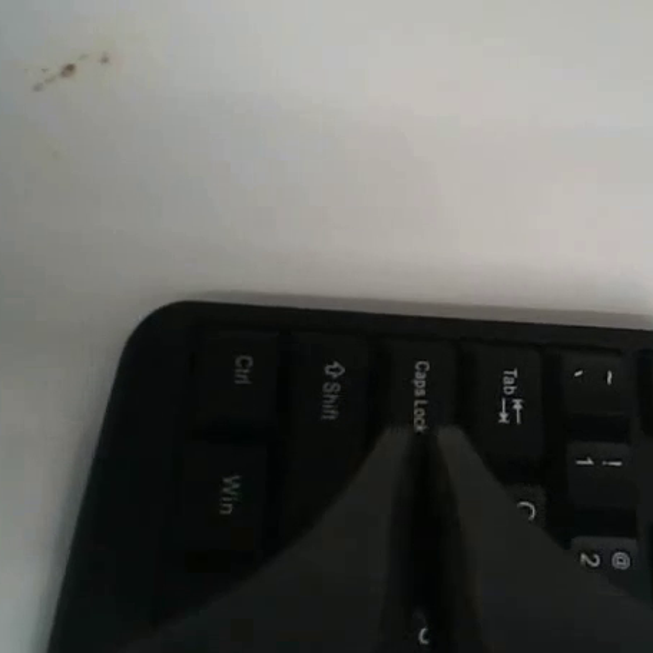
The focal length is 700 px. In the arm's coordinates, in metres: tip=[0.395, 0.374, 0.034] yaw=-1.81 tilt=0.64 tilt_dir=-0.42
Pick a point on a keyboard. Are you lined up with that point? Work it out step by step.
Keyboard: at (247, 414)
Going straight down, the gripper lands at: (392, 512)
Error right in the image ≈ -0.032 m
Error up in the image ≈ 0.019 m
Image right, in the arm's axes = (cos(yaw), sin(yaw)) = (cos(-1.81), sin(-1.81)) = (-0.237, -0.972)
Image up, in the arm's axes = (-sin(yaw), cos(yaw)) = (0.972, -0.237)
Move = error right × image right + error up × image up = -0.032 × (-0.237, -0.972) + 0.019 × (0.972, -0.237) = (0.026, 0.027) m
New position = tip + move = (0.395, 0.374) + (0.026, 0.027) = (0.421, 0.401) m
Distance to move = √(0.026² + 0.027²) = 0.037 m
Lined up (within 0.02 m)? 0.037 ≥ 0.02, so no
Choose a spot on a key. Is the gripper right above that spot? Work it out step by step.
Key: at (507, 426)
Going straight down, the gripper lands at: (392, 512)
Error right in the image ≈ 0.021 m
Error up in the image ≈ 0.018 m
Image right, in the arm's axes = (cos(yaw), sin(yaw)) = (cos(-1.81), sin(-1.81)) = (-0.237, -0.972)
Image up, in the arm's axes = (-sin(yaw), cos(yaw)) = (0.972, -0.237)
Move = error right × image right + error up × image up = 0.021 × (-0.237, -0.972) + 0.018 × (0.972, -0.237) = (0.013, -0.025) m
New position = tip + move = (0.395, 0.374) + (0.013, -0.025) = (0.408, 0.349) m
Distance to move = √(0.013² + (-0.025)²) = 0.028 m
Lined up (within 0.02 m)? 0.028 ≥ 0.02, so no
